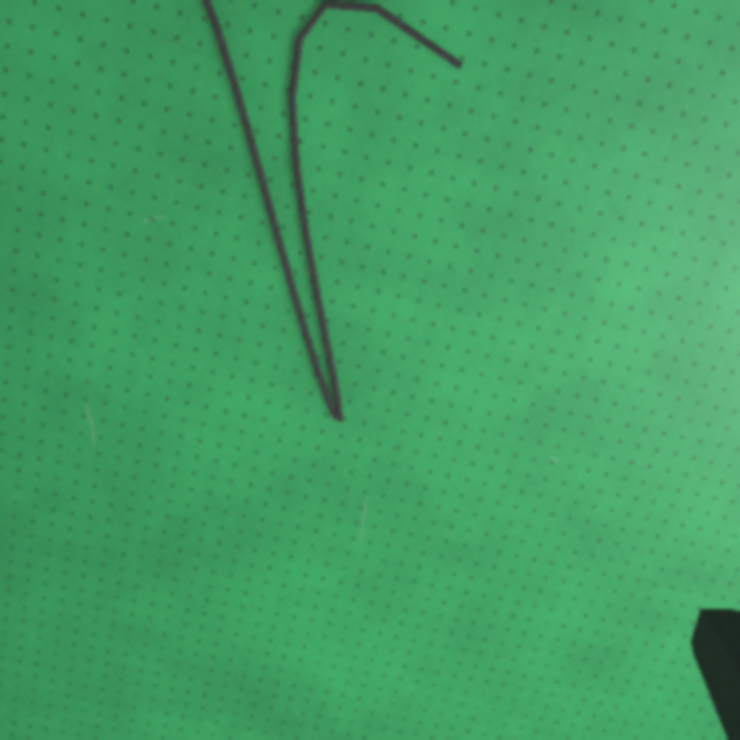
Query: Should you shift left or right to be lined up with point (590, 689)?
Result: Right
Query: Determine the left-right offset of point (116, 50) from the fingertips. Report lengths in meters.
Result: Left by 0.081 meters
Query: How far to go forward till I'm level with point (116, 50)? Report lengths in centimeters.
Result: 28.8 centimeters
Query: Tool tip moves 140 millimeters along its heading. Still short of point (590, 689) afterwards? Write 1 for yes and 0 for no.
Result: 1
